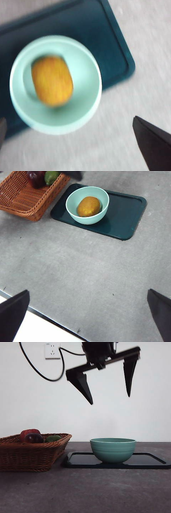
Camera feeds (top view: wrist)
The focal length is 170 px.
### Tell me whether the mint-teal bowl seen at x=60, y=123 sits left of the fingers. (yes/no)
Yes.

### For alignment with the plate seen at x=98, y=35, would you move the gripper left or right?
Right, judging by the image.

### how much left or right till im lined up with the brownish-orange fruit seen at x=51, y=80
I'd say 2.7 cm left.

